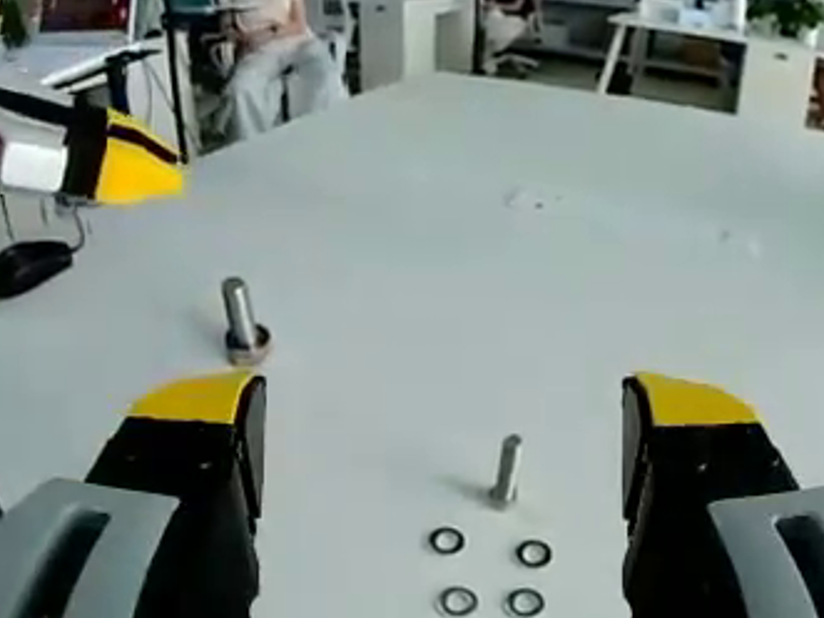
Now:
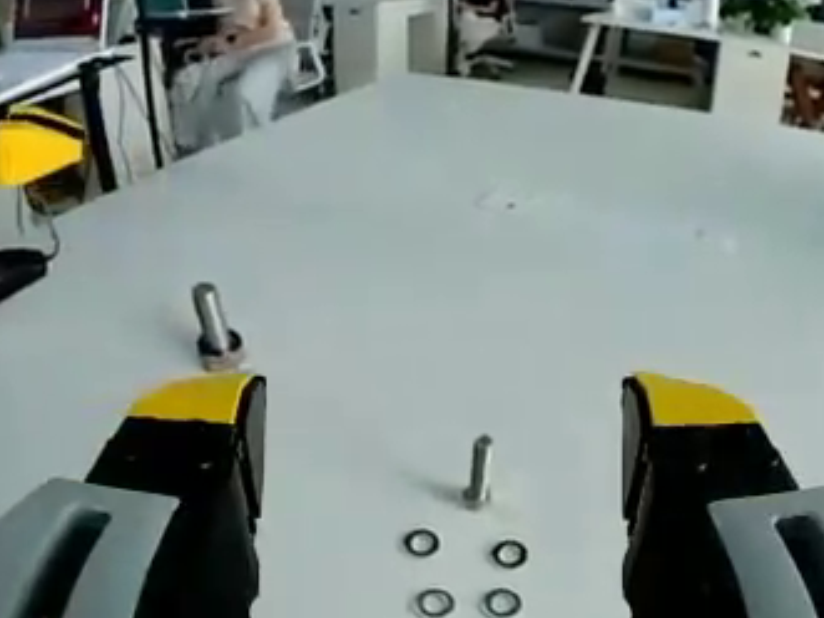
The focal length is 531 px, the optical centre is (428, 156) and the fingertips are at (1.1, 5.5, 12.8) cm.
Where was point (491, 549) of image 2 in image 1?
[515, 548]
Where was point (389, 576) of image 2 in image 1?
[412, 574]
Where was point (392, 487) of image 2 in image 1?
[416, 485]
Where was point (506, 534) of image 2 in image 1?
[531, 533]
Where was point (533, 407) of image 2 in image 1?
[554, 407]
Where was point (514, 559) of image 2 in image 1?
[538, 558]
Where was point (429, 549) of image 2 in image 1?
[454, 547]
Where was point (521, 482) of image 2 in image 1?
[547, 481]
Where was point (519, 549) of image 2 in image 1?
[543, 549]
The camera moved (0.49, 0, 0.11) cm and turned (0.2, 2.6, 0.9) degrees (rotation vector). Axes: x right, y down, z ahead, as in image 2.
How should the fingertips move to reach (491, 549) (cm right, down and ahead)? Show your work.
Match in image 1: (515, 548)
Lens distortion: too large to triangulate
Depth by eye ≈ 21.8 cm
Right of the camera ≈ 3.3 cm
Down from the camera ≈ 20.4 cm
Offset = (right, down, depth) - fingertips = (3.3, 20.4, 21.8) - (1.1, 5.5, 12.8) = (2.2, 14.9, 9.0) cm
Between the fingers? no
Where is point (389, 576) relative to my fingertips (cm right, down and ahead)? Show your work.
Match in image 1: (412, 574)
Lens distortion: too large to triangulate
Depth by eye ≈ 20.2 cm
Right of the camera ≈ -1.9 cm
Down from the camera ≈ 20.9 cm
Offset = (right, down, depth) - fingertips = (-1.9, 20.9, 20.2) - (1.1, 5.5, 12.8) = (-3.0, 15.4, 7.4) cm
Between the fingers? no
